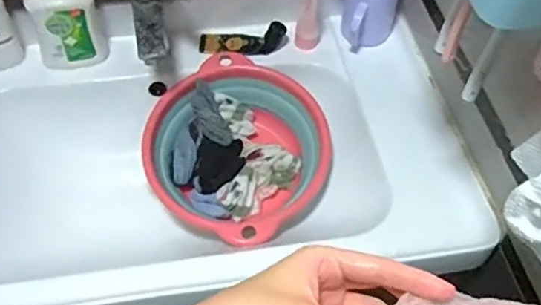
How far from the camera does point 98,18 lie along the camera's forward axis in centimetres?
94.7

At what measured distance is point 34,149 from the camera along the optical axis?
93.5 centimetres

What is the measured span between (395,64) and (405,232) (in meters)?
0.319

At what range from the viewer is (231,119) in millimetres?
946

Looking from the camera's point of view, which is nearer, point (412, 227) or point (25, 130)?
point (412, 227)

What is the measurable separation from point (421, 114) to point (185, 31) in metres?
0.411

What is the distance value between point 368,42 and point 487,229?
1.208 ft

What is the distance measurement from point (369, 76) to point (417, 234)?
30.3cm

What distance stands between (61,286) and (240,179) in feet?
1.019

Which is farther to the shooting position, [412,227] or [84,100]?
[84,100]

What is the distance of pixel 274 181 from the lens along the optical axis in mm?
920

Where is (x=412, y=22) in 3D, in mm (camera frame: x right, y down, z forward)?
(237, -216, 964)

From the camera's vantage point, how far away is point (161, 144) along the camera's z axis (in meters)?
0.905

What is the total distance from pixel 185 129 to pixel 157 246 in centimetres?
22.1

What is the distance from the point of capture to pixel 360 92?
914 mm

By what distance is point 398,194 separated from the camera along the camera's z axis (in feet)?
2.566

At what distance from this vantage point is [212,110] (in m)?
0.900

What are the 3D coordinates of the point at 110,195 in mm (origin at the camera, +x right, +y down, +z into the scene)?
(-277, 74, 992)

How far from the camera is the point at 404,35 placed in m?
0.967

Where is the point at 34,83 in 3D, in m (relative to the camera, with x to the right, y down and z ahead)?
(-0.363, -0.106, 0.884)
